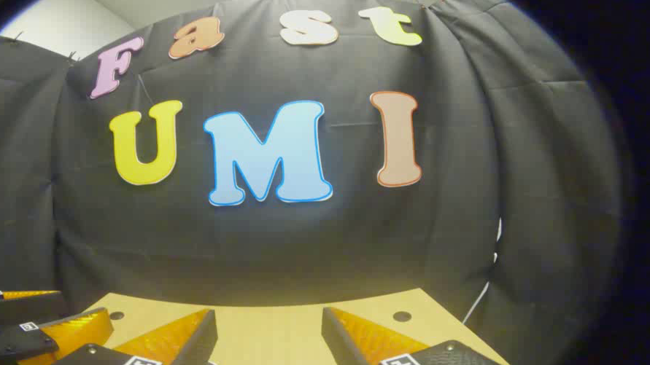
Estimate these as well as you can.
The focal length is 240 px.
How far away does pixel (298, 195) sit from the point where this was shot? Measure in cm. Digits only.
57.2

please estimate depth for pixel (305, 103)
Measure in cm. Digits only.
56.8

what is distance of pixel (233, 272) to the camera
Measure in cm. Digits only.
57.0

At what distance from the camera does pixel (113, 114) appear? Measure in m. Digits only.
0.551

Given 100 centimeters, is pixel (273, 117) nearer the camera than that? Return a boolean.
True

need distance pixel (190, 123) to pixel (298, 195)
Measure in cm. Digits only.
36.5

